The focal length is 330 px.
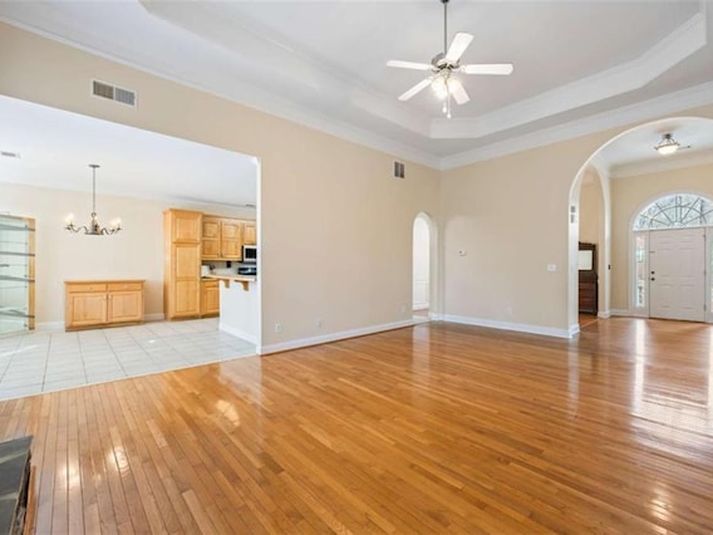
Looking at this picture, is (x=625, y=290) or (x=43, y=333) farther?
(x=625, y=290)

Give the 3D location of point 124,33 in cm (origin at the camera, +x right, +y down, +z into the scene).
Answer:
(-221, -224, 325)

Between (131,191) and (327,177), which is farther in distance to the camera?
(131,191)

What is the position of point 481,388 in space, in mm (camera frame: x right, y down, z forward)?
(1266, 1220, 3297)

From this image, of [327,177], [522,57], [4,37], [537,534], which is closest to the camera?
[537,534]

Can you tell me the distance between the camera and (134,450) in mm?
2288

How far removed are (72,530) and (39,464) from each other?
33.1 inches

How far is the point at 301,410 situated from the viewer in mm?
2884

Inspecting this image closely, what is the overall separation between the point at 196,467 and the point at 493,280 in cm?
569

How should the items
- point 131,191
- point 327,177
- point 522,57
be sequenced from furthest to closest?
point 131,191 → point 327,177 → point 522,57

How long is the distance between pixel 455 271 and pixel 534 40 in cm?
421

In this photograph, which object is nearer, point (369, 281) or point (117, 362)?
point (117, 362)

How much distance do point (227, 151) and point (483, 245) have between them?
484cm

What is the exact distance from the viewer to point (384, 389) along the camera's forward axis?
3.30 meters

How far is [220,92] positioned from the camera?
412 cm

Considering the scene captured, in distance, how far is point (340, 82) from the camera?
4.56 meters

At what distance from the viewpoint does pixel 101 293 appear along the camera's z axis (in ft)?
22.4

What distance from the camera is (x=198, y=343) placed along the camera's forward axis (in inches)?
211

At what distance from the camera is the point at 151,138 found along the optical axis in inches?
157

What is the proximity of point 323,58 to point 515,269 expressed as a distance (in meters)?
4.67

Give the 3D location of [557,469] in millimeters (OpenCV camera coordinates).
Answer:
(1236, 1231, 1984)

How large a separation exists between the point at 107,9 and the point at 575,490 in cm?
501

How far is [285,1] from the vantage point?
325 cm
